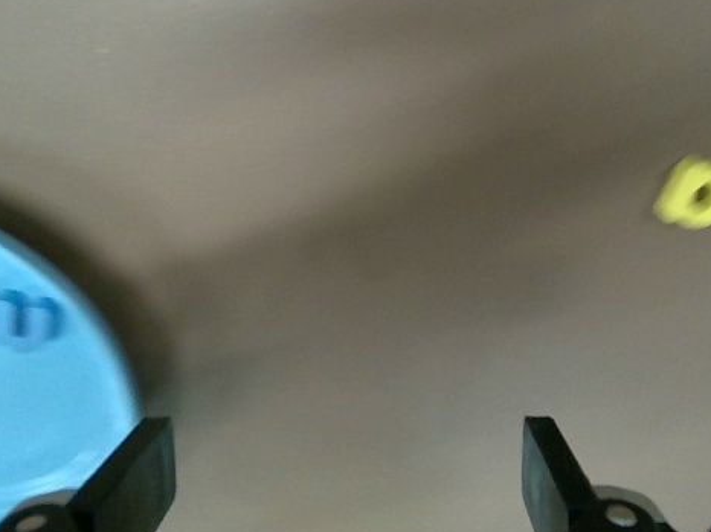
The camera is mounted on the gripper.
Input: how far till the fingertips are even with the blue plate at (14,401)
Output: 9.7 centimeters
Input: Tell me whether the blue plate at (14,401) sits left of the fingers. (Y/N)
Output: Y
